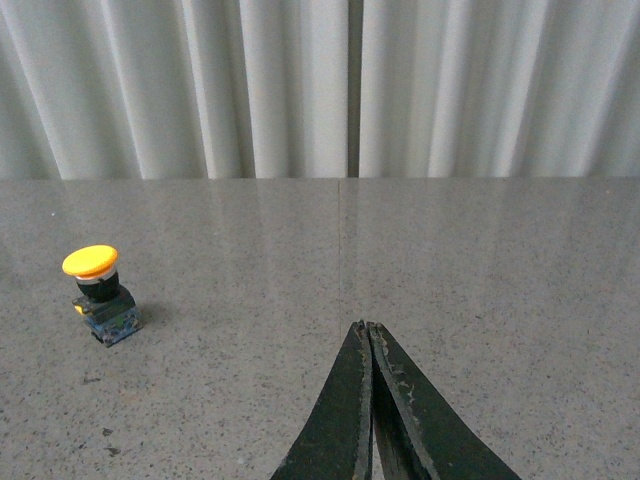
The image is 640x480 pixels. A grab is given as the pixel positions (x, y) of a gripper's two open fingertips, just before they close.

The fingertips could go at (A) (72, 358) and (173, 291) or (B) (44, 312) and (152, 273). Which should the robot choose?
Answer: B

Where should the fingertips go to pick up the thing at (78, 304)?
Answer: [[54, 315], [141, 268]]

